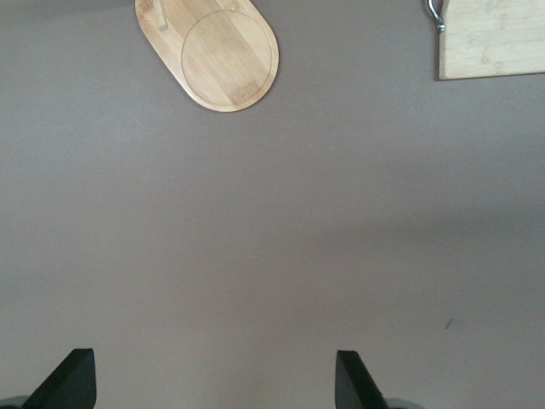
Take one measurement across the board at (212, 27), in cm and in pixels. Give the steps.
Real size ~ 13.4 cm
Edges: (165, 63), (248, 0)
Size in the image = sqrt((248 - 165)**2 + (63 - 0)**2) = 104 px
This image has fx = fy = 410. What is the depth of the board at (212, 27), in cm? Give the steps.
Distance from the camera = focal length * real size / size in the image = 410 * 13.4 / 104 = 52.8 cm
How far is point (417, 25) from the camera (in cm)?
53.0
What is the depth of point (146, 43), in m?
0.547
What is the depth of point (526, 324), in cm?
60.5
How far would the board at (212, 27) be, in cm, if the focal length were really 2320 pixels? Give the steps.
Distance from the camera = focal length * real size / size in the image = 2320 * 13.4 / 104 = 298.9 cm
